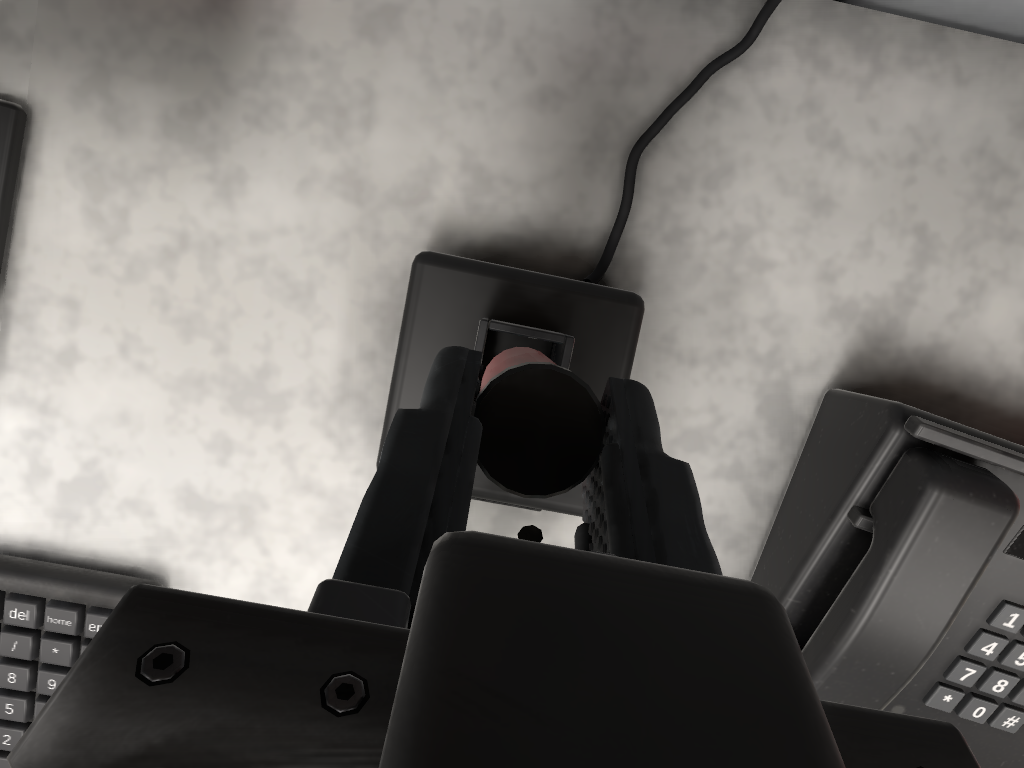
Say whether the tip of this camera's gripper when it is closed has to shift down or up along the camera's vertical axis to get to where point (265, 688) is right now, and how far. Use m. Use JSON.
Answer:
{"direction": "down", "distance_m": 0.023}

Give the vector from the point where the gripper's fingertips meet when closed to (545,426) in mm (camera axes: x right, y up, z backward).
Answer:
(2, -3, 19)

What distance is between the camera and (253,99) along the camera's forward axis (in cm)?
34.6

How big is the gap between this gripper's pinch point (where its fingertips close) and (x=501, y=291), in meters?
0.168

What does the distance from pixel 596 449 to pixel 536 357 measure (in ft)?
0.139

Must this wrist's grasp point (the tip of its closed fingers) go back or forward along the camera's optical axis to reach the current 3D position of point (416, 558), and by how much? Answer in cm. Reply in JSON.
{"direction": "back", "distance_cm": 6.6}

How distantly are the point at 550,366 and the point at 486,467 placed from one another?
26 mm

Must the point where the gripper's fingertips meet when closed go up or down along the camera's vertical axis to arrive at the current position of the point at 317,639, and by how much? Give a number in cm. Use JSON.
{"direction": "down", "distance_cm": 2.0}

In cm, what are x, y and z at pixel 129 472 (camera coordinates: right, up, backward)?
(-21.7, -5.0, -36.6)

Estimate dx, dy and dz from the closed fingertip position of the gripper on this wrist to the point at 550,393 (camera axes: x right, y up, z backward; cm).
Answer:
(0.3, 0.5, 1.9)

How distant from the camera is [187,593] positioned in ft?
0.229

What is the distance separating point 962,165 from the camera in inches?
14.26

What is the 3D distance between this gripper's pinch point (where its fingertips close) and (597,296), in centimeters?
17.3

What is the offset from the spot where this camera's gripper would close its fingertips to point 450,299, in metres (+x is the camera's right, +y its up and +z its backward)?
(-0.036, 0.048, -0.159)

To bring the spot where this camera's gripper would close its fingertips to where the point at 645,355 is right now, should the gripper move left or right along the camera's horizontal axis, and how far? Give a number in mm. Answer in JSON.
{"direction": "right", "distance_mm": 71}

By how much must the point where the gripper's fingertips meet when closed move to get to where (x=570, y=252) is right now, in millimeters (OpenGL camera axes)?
(27, 80, -203)

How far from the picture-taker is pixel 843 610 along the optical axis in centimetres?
30.6

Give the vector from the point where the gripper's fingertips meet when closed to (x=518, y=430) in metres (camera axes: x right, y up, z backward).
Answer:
(-0.004, -0.003, 0.019)

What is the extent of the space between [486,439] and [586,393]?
2.4cm

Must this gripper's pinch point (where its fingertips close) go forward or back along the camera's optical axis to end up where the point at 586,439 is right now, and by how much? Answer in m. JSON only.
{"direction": "back", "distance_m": 0.018}
